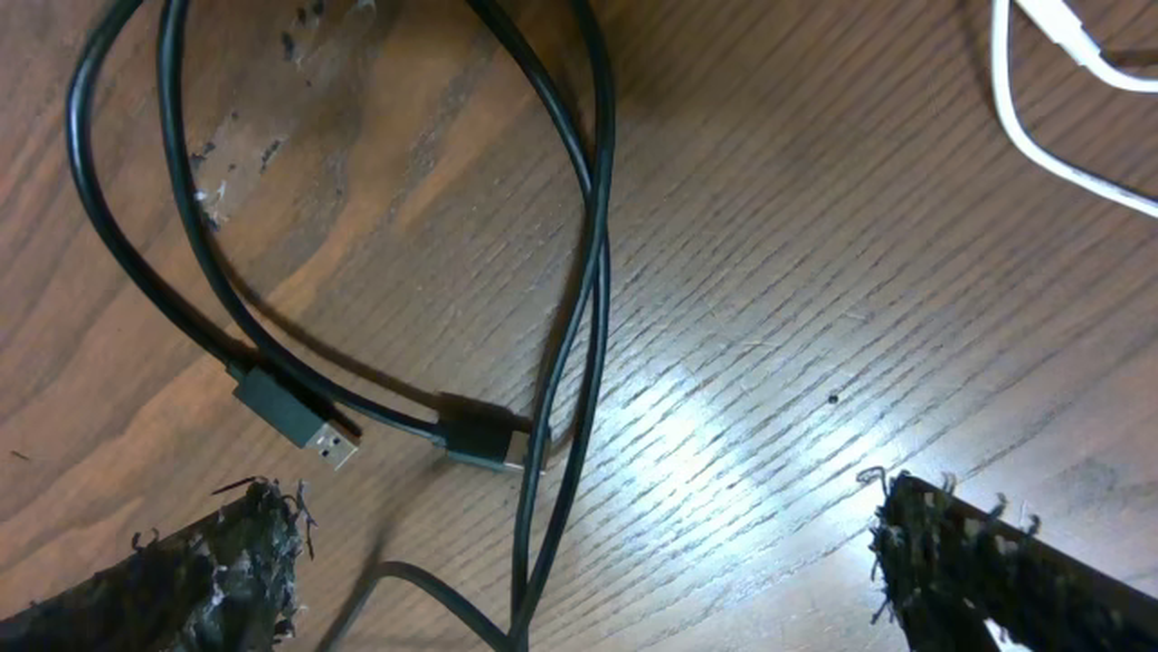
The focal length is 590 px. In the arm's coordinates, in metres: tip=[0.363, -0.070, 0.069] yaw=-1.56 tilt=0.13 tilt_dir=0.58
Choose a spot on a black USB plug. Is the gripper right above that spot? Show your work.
Black USB plug: pixel (315, 433)
Spot straight below the gripper: (594, 364)
Error right in the picture ≈ -0.084 m
Error up in the picture ≈ -0.025 m
Picture right, in the arm's axes = (cos(yaw), sin(yaw)) = (cos(-1.56), sin(-1.56)) = (0.011, -1.000)
Picture up, in the arm's axes = (-sin(yaw), cos(yaw)) = (1.000, 0.011)
Move = error right × picture right + error up × picture up = -0.084 × (0.011, -1.000) + (-0.025) × (1.000, 0.011) = (-0.026, 0.084) m
Goal = tip + move = (0.363, -0.070) + (-0.026, 0.084) = (0.337, 0.014) m
Distance to move = √((-0.026)² + 0.084²) = 0.088 m
Lined up (within 0.02 m)? 0.088 ≥ 0.02, so no
